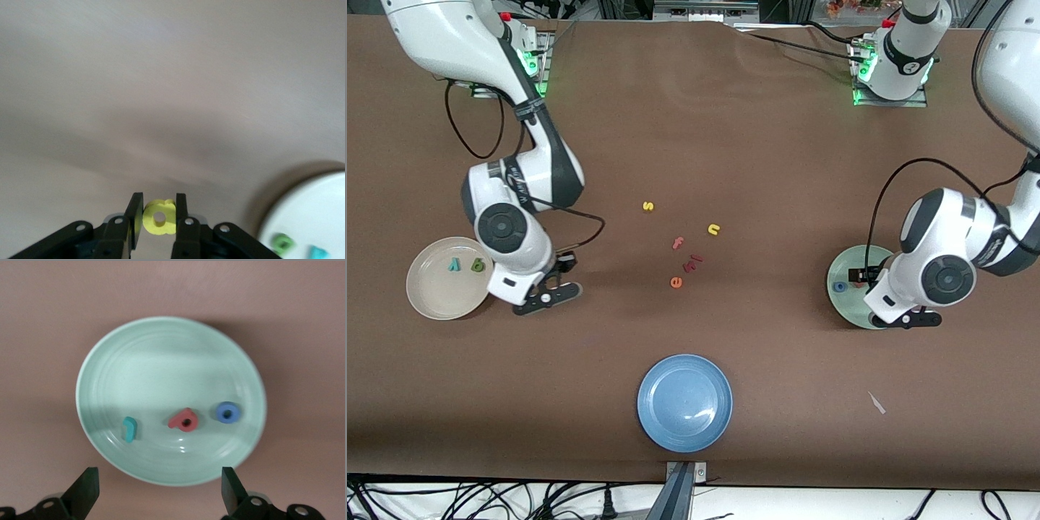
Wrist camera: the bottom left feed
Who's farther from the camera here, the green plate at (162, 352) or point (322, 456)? point (322, 456)
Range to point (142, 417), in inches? 10in
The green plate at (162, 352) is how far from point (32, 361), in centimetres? 15cm
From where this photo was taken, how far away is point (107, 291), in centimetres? 20cm
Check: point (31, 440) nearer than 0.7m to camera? yes
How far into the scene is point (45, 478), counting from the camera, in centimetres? 31cm
